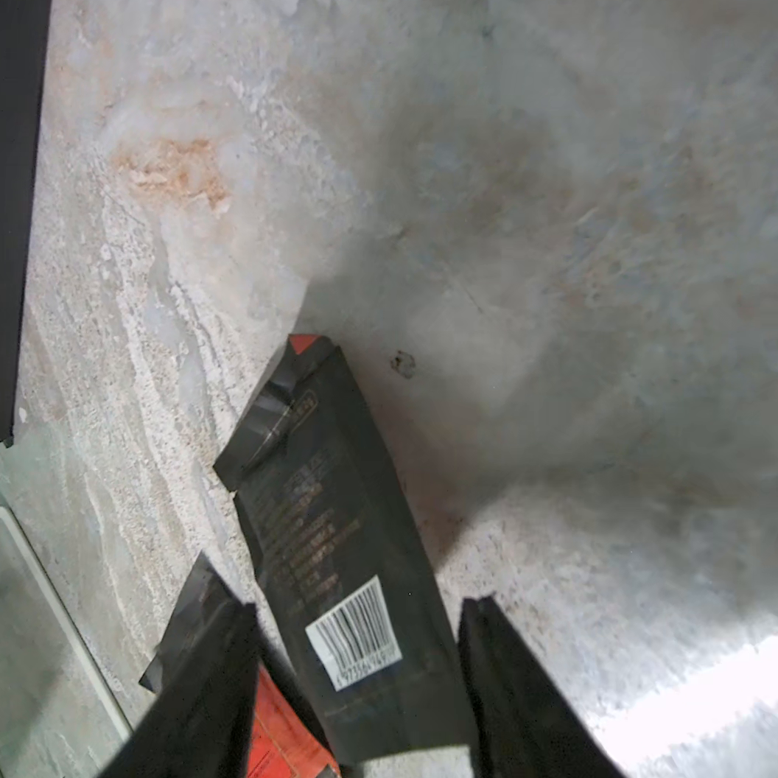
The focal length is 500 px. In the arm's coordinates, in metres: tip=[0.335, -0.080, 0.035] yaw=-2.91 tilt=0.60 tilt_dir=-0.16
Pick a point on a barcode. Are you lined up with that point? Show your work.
Barcode: pixel (354, 635)
Going straight down, the gripper lands at: (374, 595)
Error right in the image ~ -0.003 m
Error up in the image ~ -0.010 m
Image right, in the arm's axes = (cos(yaw), sin(yaw)) = (cos(-2.91), sin(-2.91)) = (-0.973, -0.230)
Image up, in the arm's axes = (-sin(yaw), cos(yaw)) = (0.230, -0.973)
Move = error right * image right + error up * image up = -0.003 * (-0.973, -0.230) + (-0.010) * (0.230, -0.973) = (0.001, 0.010) m
Goal = tip + move = (0.335, -0.080) + (0.001, 0.010) = (0.336, -0.070) m
Distance to move = sqrt(0.001**2 + 0.010**2) = 0.010 m
Lined up (within 0.02 m)? 0.010 < 0.02, so yes
